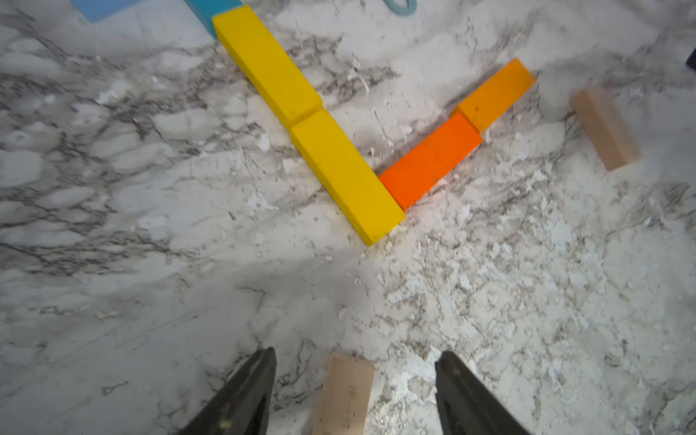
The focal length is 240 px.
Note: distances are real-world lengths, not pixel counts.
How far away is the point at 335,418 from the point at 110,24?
0.281 m

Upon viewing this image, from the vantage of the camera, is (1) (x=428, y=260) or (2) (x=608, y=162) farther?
(2) (x=608, y=162)

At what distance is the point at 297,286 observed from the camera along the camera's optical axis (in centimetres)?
15.2

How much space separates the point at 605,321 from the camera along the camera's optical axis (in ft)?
0.613

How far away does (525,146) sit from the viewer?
0.707 feet

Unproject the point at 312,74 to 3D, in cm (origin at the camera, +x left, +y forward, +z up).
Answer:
(3.1, 19.2, 10.8)

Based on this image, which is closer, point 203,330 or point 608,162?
point 203,330

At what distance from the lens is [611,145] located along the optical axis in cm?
22.0

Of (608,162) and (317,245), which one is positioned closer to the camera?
(317,245)

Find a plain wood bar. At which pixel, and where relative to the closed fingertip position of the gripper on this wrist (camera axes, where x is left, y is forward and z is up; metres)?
(345, 395), offset (0.004, 0.040, -0.040)

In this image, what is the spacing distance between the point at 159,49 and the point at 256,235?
0.474ft

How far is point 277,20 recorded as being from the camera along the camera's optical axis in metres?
0.198

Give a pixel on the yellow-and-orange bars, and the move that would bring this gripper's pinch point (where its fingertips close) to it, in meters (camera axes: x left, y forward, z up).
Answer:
(346,177), offset (0.003, 0.063, 0.077)

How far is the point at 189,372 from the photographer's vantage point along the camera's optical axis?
0.433ft

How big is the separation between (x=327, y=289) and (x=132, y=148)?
0.149 m

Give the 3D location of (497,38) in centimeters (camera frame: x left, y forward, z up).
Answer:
(-14.5, 24.2, 17.0)

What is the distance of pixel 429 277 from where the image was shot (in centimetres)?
17.0

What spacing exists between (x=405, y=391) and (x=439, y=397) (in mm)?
74

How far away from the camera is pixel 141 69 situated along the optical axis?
16.7 cm
